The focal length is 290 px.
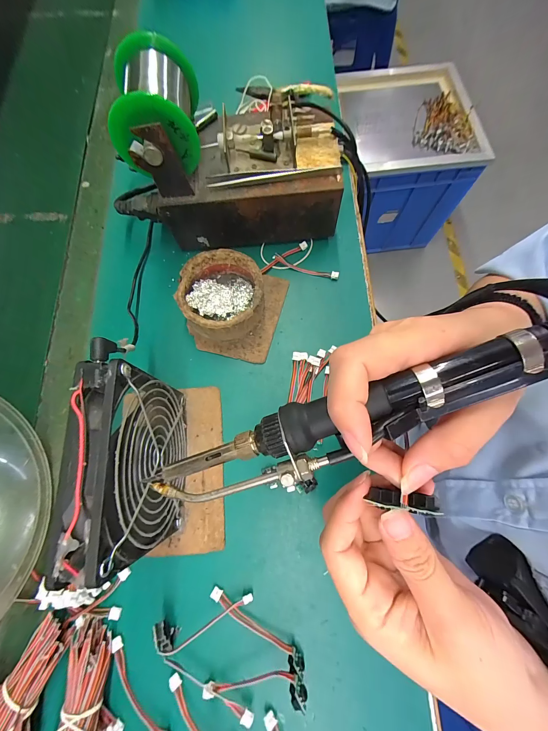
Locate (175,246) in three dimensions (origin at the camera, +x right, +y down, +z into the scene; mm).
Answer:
(-116, -139, 337)

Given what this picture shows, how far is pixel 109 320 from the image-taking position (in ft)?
1.02

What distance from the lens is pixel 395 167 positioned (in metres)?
0.85

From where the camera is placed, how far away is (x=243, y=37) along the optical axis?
2.397ft

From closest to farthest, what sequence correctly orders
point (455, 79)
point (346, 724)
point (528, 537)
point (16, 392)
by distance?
point (528, 537), point (346, 724), point (16, 392), point (455, 79)

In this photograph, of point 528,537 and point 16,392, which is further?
point 16,392

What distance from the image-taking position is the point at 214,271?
1.029ft

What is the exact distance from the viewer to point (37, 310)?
0.33m

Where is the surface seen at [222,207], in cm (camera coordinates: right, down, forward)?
(-5.0, -15.4, 27.8)

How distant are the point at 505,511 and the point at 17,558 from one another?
35.7 cm

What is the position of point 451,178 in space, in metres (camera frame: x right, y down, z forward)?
(0.561, -0.591, 0.907)

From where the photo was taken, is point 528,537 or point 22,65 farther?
point 22,65

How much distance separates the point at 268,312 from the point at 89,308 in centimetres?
20.0

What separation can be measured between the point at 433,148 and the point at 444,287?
0.73 metres

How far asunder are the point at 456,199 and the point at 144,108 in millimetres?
1157

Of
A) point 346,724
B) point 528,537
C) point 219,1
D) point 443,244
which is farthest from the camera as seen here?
point 443,244

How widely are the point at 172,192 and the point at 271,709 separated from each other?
43.6 centimetres

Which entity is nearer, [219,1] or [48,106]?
[48,106]

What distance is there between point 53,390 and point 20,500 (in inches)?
4.11

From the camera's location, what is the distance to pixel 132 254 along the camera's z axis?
330 mm

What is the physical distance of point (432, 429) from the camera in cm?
12.5

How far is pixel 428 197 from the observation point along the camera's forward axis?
3.169 feet

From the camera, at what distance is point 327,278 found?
32.0 centimetres
